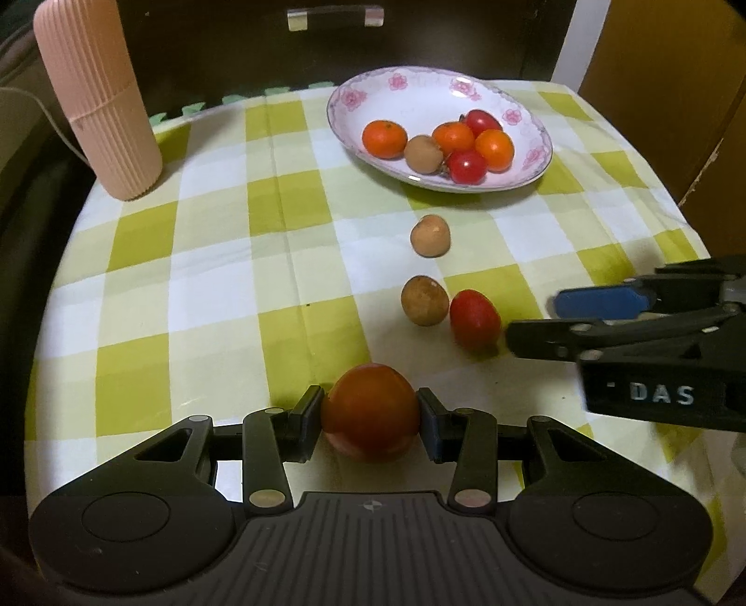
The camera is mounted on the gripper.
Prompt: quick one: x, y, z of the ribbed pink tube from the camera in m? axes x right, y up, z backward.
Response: (-0.176, 0.129, -0.160)

